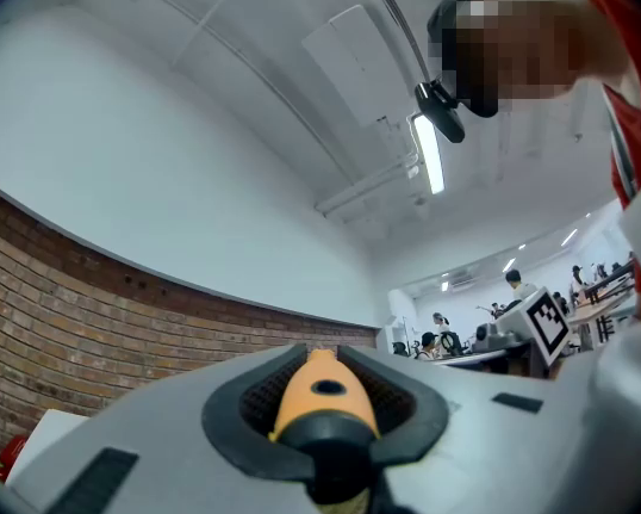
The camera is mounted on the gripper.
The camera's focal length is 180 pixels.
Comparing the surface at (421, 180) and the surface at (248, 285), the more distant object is the surface at (421, 180).
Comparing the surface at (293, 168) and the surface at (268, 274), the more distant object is the surface at (293, 168).
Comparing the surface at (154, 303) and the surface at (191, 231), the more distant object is the surface at (191, 231).
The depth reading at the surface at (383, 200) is 2.69 m.
